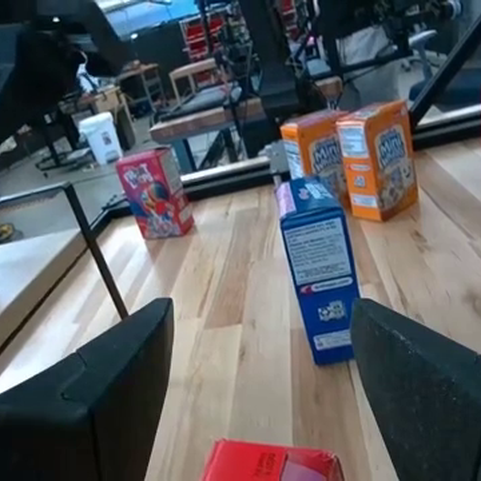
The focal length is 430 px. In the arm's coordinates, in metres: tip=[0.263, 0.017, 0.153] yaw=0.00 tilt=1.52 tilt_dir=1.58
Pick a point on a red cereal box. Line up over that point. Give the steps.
Red cereal box: pixel (242, 461)
Going straight down, the gripper lands at: (304, 438)
Error right in the image ≈ -0.018 m
Error up in the image ≈ -0.004 m
Image right, in the arm's axes = (cos(yaw), sin(yaw)) = (cos(0.00), sin(0.00)) = (1.000, 0.000)
Image up, in the arm's axes = (-sin(yaw), cos(yaw)) = (0.000, 1.000)
Move = error right × image right + error up × image up = -0.018 × (1.000, 0.000) + (-0.004) × (0.000, 1.000) = (-0.018, -0.004) m
Target = tip + move = (0.263, 0.017) + (-0.018, -0.004) = (0.245, 0.013) m
Distance to move = √((-0.018)² + (-0.004)²) = 0.018 m
Lined up before moving (within 0.02 m)? 0.018 < 0.02, so yes
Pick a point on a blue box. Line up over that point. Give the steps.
Blue box: pixel (313, 225)
Going straight down, the gripper lands at: (304, 438)
Error right in the image ≈ 0.032 m
Error up in the image ≈ 0.165 m
Image right, in the arm's axes = (cos(yaw), sin(yaw)) = (cos(0.00), sin(0.00)) = (1.000, 0.000)
Image up, in the arm's axes = (-sin(yaw), cos(yaw)) = (0.000, 1.000)
Move = error right × image right + error up × image up = 0.032 × (1.000, 0.000) + 0.165 × (0.000, 1.000) = (0.032, 0.165) m
Target = tip + move = (0.263, 0.017) + (0.032, 0.165) = (0.295, 0.182) m
Distance to move = √(0.032² + 0.165²) = 0.168 m
Lined up before moving (within 0.02 m)? 0.168 ≥ 0.02, so no
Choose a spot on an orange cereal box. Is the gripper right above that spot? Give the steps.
Orange cereal box: pixel (376, 138)
Going straight down, the gripper lands at: (304, 438)
Error right in the image ≈ 0.140 m
Error up in the image ≈ 0.385 m
Image right, in the arm's axes = (cos(yaw), sin(yaw)) = (cos(0.00), sin(0.00)) = (1.000, 0.000)
Image up, in the arm's axes = (-sin(yaw), cos(yaw)) = (0.000, 1.000)
Move = error right × image right + error up × image up = 0.140 × (1.000, 0.000) + 0.385 × (0.000, 1.000) = (0.140, 0.385) m
Target = tip + move = (0.263, 0.017) + (0.140, 0.385) = (0.403, 0.402) m
Distance to move = √(0.140² + 0.385²) = 0.410 m
Lined up (within 0.02 m)? 0.410 ≥ 0.02, so no
